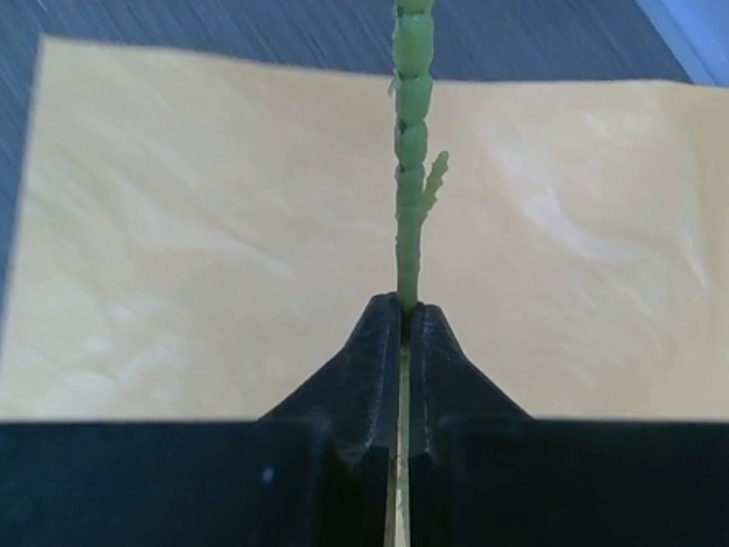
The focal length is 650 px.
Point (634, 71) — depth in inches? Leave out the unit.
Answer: 18.0
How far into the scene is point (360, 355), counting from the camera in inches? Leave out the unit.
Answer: 4.3
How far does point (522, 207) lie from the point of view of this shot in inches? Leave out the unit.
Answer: 16.3
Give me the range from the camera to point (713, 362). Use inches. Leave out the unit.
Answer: 16.1
